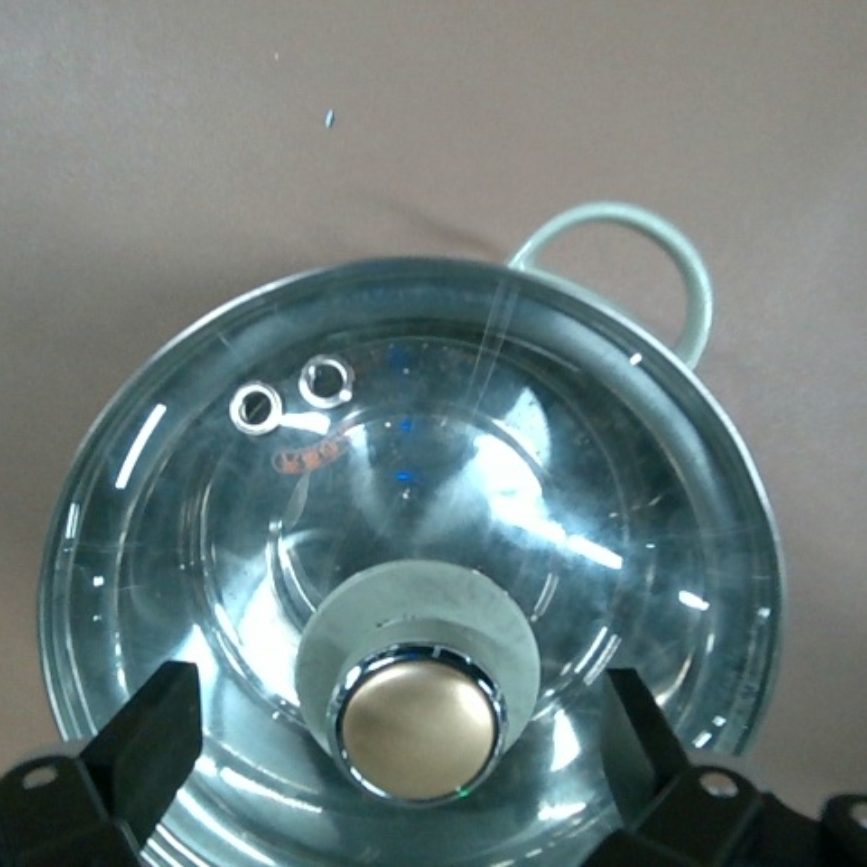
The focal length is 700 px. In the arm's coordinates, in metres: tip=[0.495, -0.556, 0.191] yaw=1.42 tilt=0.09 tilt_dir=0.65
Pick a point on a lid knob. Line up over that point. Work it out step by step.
Lid knob: at (418, 723)
Going straight down, the gripper lands at: (402, 705)
Gap right in the picture ≈ 0.004 m
Gap up in the picture ≈ -0.004 m
Picture right, in the arm's axes = (cos(yaw), sin(yaw)) = (cos(1.42), sin(1.42)) = (0.150, 0.989)
Picture up, in the arm's axes = (-sin(yaw), cos(yaw)) = (-0.989, 0.150)
Move = gap right · picture right + gap up · picture up = 0.004 · (0.150, 0.989) + (-0.004) · (-0.989, 0.150) = (0.005, 0.003) m
New position = tip + move = (0.495, -0.556) + (0.005, 0.003) = (0.500, -0.553) m
Distance to move = √(0.005² + 0.003²) = 0.006 m
Lined up already (within 0.02 m)? 0.006 < 0.02, so yes
